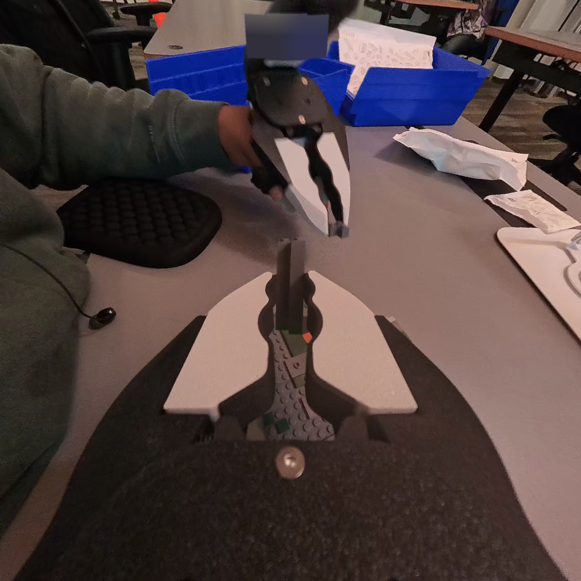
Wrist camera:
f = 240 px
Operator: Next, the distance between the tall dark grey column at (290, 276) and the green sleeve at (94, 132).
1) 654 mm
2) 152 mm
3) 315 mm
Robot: 3)
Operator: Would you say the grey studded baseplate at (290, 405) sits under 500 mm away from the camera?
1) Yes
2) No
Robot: 1)
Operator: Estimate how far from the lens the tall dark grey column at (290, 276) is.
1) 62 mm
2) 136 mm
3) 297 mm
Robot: 2)
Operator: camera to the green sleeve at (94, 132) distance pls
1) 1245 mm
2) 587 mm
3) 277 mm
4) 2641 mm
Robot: 3)
